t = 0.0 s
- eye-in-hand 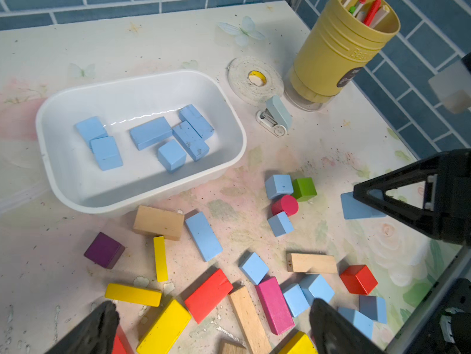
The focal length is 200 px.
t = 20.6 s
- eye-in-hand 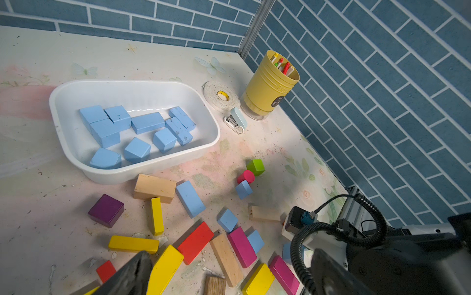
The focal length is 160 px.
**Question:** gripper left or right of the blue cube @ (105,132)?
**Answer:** Right.

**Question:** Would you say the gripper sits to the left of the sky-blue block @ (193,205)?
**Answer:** No.

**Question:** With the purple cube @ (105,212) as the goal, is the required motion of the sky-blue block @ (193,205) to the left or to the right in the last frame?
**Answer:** Left.

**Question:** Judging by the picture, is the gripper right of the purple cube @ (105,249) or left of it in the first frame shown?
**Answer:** Right.

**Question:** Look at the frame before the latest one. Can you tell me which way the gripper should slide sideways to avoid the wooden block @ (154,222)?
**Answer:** Right.

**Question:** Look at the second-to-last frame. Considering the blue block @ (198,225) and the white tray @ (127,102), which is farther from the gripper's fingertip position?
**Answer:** The white tray.

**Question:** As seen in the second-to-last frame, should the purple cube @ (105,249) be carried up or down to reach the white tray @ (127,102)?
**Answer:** Up.

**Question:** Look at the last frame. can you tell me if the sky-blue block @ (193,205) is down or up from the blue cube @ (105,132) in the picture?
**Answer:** Down.

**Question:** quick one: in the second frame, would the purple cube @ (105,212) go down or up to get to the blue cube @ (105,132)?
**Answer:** Up.

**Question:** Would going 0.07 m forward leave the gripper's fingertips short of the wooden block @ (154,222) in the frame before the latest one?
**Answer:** Yes.

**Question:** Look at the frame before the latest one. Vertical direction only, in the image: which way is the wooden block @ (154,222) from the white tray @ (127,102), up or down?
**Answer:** Down.

